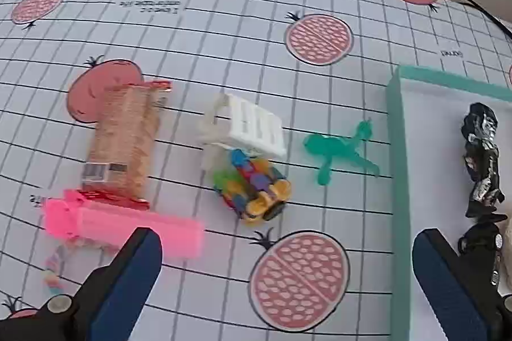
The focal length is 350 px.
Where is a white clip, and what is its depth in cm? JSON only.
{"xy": [253, 125], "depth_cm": 21.4}
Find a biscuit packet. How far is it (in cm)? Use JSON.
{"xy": [122, 139], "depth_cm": 21.7}
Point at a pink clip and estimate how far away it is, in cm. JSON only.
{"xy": [122, 227], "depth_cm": 19.0}
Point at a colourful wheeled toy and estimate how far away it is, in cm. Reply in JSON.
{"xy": [256, 185], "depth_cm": 20.3}
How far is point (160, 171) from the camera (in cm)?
23.7
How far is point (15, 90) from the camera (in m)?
0.252
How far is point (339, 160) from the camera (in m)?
0.257
